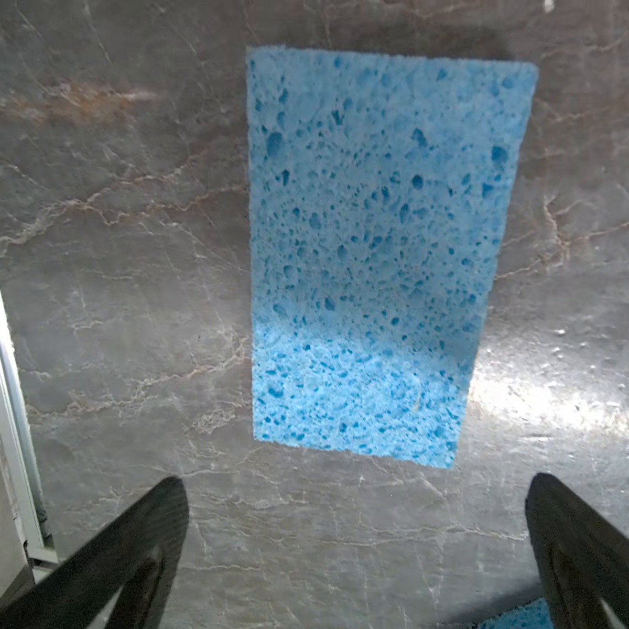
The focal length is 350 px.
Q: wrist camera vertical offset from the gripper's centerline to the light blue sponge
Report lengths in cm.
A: Jog 5.1 centimeters up.
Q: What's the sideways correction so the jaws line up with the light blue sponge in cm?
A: 0.8 centimeters right, more or less.
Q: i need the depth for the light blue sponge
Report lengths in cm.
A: 10.7 centimeters from the camera.
